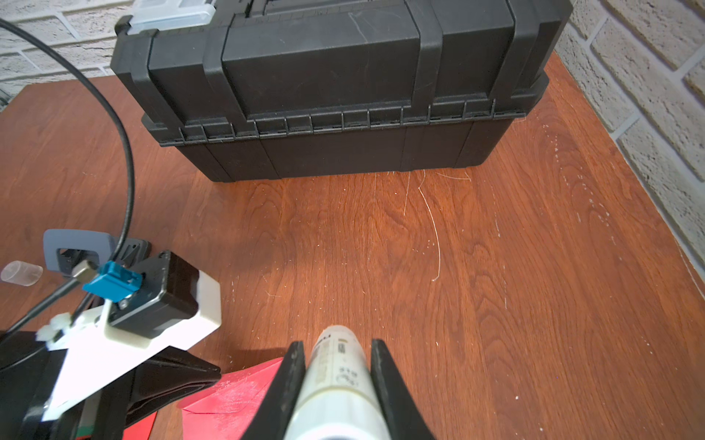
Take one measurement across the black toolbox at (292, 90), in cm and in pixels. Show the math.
Real span ≈ 38.4 cm
Opposite edges: (129, 90), (544, 90)
Span in the image = 544 − 129 = 415 px
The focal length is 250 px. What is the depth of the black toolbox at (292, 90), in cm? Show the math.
Depth = focal length × real span / span in the image = 250 × 38.4 / 415 = 23.1 cm
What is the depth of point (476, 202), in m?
0.304
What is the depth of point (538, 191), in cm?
30.1
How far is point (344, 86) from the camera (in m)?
0.227
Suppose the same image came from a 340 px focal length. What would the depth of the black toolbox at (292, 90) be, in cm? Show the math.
Depth = focal length × real span / span in the image = 340 × 38.4 / 415 = 31.5 cm
